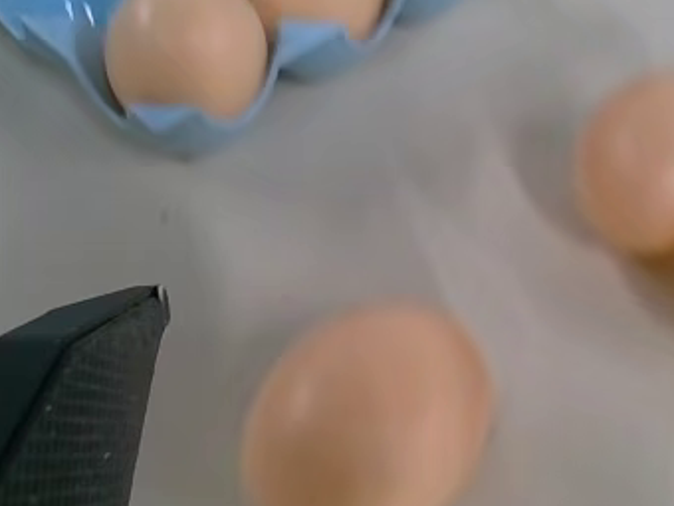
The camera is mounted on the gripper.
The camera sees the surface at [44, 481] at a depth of 0.068 metres.
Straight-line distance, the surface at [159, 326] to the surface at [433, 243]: 0.103 metres.
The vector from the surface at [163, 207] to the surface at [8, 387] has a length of 0.144 metres.
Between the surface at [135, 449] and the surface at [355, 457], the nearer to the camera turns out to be the surface at [135, 449].
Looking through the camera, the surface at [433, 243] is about 0.194 metres away.
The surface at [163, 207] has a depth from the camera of 0.211 metres.
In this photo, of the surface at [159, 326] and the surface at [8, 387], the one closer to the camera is the surface at [8, 387].
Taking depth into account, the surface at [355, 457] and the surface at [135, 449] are 0.044 metres apart.
